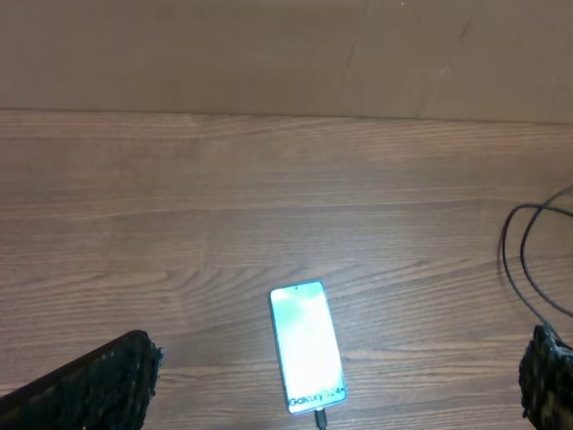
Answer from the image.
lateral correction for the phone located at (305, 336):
left
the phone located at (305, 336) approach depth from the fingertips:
32.0 centimeters
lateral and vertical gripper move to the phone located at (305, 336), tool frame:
5.3 centimeters left / 29.7 centimeters down
